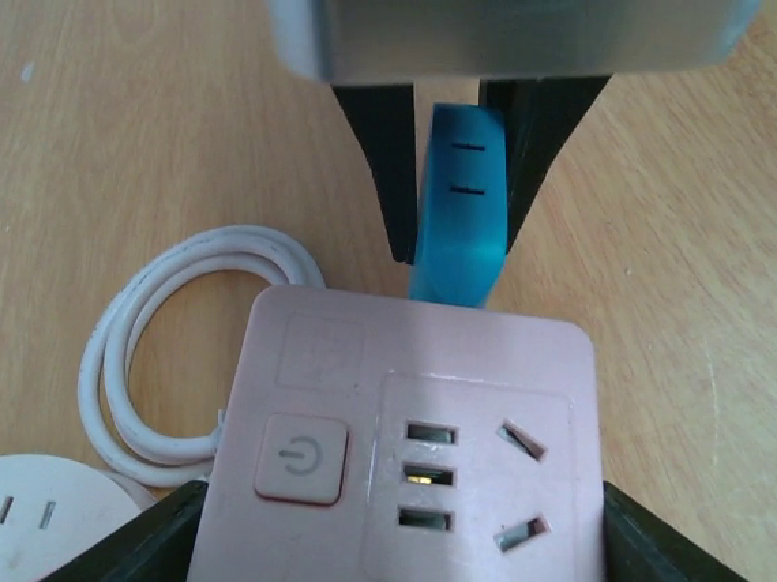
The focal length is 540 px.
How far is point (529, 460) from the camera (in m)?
0.081
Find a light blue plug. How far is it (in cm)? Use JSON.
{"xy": [464, 196], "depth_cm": 11.0}
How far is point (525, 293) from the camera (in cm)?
18.8
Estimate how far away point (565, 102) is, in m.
0.108
